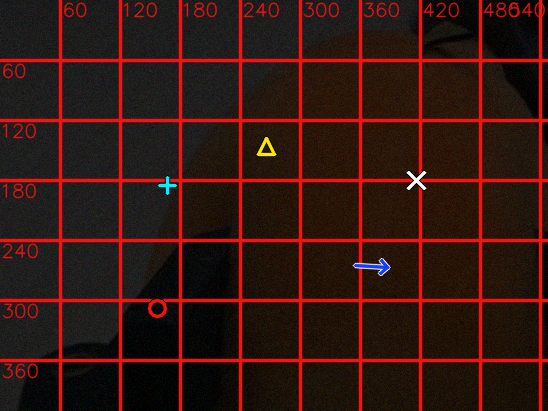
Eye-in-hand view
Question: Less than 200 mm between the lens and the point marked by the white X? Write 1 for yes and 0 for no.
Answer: 1

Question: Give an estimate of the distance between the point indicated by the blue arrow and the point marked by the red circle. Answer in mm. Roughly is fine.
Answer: around 34 mm

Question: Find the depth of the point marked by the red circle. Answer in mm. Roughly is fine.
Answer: around 72 mm

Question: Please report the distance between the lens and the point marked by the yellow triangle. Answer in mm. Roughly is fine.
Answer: around 92 mm

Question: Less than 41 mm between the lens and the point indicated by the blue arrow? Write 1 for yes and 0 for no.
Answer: 0

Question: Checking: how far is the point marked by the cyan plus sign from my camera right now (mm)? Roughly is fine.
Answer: around 270 mm

